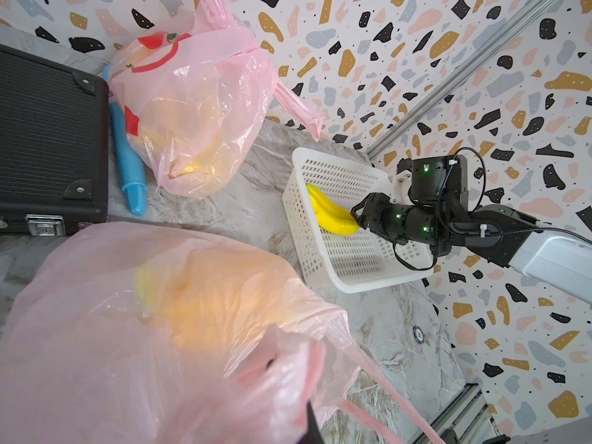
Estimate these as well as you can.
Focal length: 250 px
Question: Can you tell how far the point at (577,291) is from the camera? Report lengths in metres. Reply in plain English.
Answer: The depth is 0.295 metres.

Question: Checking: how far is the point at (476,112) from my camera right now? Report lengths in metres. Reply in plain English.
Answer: About 0.711 metres.

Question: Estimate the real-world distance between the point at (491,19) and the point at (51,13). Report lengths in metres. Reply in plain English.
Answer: About 0.870 metres apart.

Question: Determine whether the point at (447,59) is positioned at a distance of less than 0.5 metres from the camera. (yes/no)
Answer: no

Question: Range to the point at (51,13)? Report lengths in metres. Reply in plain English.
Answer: 0.360 metres or so.

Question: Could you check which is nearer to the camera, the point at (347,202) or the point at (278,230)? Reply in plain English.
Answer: The point at (278,230) is closest.

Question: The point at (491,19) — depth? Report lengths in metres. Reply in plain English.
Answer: Roughly 0.622 metres.

